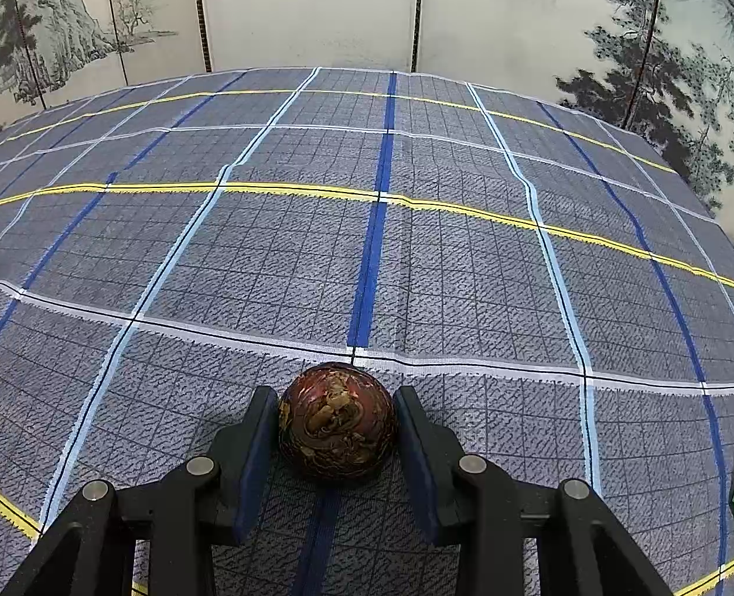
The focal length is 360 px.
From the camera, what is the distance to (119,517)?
0.055 metres

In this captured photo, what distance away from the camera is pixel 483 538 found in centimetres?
5.4

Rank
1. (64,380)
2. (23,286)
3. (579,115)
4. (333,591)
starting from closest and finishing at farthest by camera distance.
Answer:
(333,591)
(64,380)
(23,286)
(579,115)

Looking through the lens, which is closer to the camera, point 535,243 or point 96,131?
point 535,243

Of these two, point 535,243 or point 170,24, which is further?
point 170,24

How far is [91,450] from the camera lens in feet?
0.330

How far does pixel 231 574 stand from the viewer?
8.2 centimetres

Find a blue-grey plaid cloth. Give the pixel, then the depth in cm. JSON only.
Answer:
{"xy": [394, 260], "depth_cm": 17.6}

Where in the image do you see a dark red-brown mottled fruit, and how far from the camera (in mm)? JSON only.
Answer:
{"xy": [338, 424], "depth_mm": 98}

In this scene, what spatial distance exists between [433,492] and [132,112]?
0.492 meters

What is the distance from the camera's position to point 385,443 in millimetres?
103

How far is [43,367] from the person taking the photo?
0.119m

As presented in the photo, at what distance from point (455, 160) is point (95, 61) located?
133.9 cm

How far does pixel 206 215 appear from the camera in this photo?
0.638 feet

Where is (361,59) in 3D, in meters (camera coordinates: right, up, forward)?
(-0.001, 0.538, 0.684)

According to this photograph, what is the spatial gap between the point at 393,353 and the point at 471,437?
4.5 cm

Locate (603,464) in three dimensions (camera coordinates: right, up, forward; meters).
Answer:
(0.098, -0.066, 0.112)

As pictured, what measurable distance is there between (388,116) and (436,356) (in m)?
0.252

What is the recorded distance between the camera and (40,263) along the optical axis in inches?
6.39
